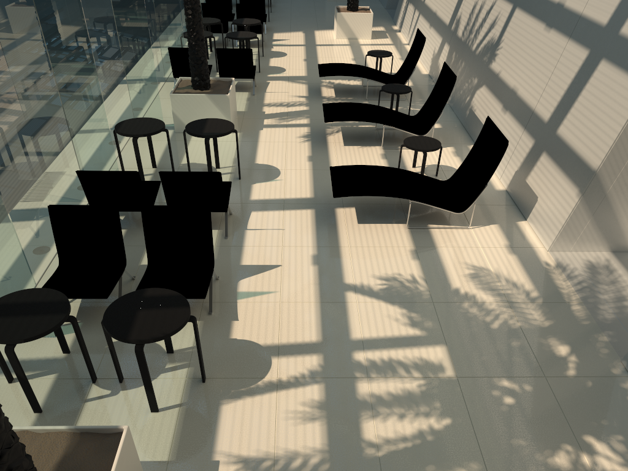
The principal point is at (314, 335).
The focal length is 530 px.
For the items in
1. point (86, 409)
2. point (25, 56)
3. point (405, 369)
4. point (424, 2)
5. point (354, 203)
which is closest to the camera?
point (86, 409)

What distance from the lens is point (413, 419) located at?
178 inches

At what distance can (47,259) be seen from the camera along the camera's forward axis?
20.1 ft

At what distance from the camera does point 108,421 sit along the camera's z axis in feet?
14.5

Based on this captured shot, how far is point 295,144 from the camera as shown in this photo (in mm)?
9069

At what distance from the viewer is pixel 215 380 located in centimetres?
481

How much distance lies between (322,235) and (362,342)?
208 cm

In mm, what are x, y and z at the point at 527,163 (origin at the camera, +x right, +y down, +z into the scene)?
(2960, -2376, 7404)

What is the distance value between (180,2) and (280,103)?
16.6 feet

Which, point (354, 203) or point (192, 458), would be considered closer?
point (192, 458)

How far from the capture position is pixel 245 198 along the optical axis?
7.52 m

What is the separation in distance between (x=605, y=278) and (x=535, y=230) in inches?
44.6

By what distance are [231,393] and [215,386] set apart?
0.57 feet

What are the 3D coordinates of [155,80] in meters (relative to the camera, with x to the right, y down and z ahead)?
(-2.66, -4.28, 8.99)

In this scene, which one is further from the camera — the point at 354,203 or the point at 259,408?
the point at 354,203

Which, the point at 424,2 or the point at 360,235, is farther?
the point at 424,2

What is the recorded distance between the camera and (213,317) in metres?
5.48

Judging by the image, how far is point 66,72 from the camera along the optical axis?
6264 millimetres

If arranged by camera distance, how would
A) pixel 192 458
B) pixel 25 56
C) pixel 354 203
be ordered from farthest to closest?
pixel 354 203, pixel 25 56, pixel 192 458

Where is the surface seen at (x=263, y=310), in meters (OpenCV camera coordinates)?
(-0.53, -0.26, 5.60)

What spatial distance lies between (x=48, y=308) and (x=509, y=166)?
6583 mm

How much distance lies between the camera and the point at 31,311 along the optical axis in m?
4.28

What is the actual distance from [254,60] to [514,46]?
6954 mm
